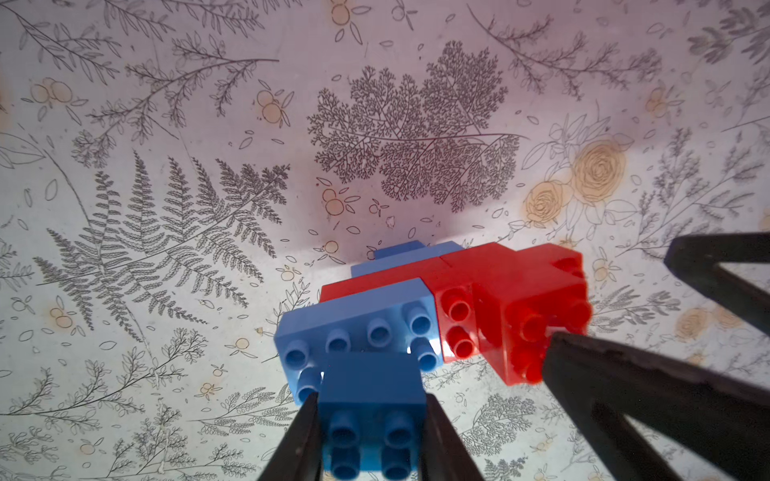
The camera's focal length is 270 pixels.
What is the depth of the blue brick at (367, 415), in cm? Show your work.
Physical size ≈ 3.0 cm
Edge pixels: (318, 415), (424, 416)
Apparent size = √((424 − 318)² + (416 − 415)²) = 106 px
Depth = focal length × physical size / apparent size = 270 × 3.0 / 106 = 7.6 cm
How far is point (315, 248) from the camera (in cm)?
16.7
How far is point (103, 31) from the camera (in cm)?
12.7
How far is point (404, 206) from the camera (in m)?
0.17
